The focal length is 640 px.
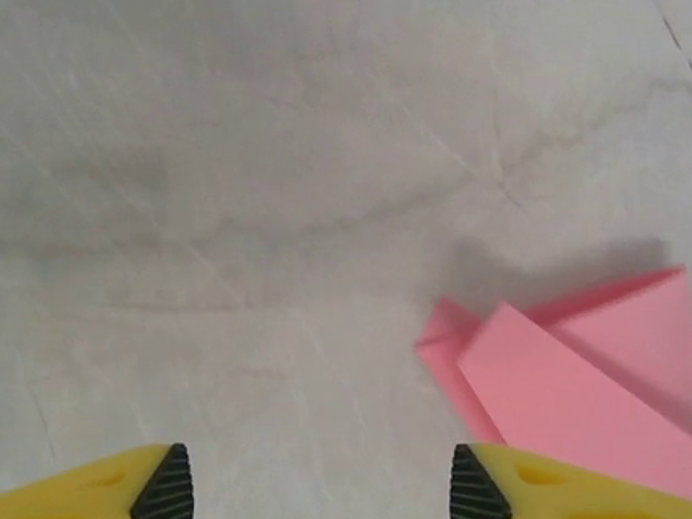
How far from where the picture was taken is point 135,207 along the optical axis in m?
0.129

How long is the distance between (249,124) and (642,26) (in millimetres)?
112

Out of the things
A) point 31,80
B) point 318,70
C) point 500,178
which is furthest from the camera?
point 500,178

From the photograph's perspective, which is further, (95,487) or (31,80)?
(31,80)

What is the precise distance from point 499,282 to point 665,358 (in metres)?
0.057

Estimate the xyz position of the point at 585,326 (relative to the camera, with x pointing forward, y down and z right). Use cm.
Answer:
(16.5, 1.7, 6.0)

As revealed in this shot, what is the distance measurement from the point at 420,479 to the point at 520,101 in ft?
0.318

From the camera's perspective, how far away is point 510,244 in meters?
0.163

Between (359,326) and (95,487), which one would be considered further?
(359,326)

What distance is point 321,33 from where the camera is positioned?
0.459 ft

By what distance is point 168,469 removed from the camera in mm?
90

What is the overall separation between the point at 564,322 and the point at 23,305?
125 millimetres

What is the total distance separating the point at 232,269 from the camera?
138 millimetres

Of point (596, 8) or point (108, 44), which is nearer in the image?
point (108, 44)

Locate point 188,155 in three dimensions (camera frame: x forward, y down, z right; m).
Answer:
(0.132, -0.022, -0.033)

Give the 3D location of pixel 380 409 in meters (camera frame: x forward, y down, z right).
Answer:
(0.154, 0.036, 0.008)

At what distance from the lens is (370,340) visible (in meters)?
0.152

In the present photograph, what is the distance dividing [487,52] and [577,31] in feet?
0.092

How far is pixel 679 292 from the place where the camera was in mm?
177

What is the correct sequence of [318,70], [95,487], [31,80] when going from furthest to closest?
[318,70], [31,80], [95,487]

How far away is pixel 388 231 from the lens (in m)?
0.151

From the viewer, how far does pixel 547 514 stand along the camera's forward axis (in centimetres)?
7.1

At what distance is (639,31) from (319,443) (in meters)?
0.136
